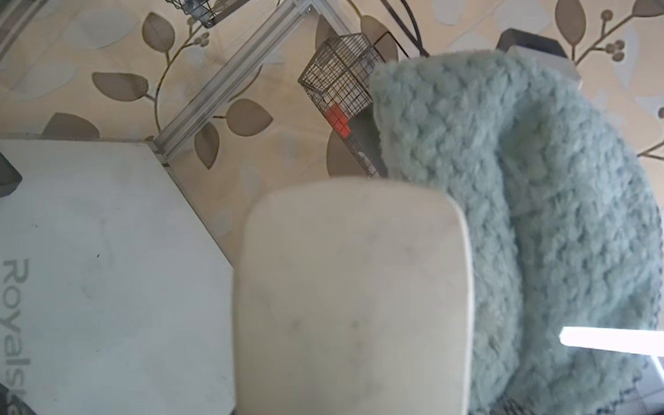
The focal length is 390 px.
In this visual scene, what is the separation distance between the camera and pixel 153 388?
0.47 meters

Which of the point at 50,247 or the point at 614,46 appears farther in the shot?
the point at 614,46

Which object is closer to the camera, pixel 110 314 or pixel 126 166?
pixel 110 314

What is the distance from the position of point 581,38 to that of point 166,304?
0.74 metres

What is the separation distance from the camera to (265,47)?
2.446 ft

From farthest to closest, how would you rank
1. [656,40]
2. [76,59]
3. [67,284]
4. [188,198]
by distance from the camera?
[188,198], [656,40], [76,59], [67,284]

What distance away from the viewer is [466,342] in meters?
0.07

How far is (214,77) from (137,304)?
41.4cm

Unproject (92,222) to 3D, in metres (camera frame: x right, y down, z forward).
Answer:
(-0.321, 0.018, 0.547)

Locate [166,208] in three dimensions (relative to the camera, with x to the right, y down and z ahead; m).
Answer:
(-0.282, -0.001, 0.692)

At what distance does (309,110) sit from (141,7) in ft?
1.03

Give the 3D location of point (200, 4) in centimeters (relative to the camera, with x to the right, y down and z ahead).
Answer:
(-11.0, -16.1, 33.0)

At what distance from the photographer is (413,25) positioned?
67.4 centimetres

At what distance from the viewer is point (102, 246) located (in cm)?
53.6

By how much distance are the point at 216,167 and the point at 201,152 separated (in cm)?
4.2

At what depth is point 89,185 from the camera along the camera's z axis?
58.3 centimetres

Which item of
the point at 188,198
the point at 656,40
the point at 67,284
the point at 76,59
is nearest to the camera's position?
the point at 67,284

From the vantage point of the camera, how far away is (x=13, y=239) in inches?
17.63

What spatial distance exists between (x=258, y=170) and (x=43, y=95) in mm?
354

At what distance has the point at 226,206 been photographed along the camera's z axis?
808mm

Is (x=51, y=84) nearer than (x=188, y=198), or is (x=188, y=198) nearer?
(x=51, y=84)

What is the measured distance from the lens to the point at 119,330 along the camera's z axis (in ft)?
1.58

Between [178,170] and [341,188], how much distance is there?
0.78 meters
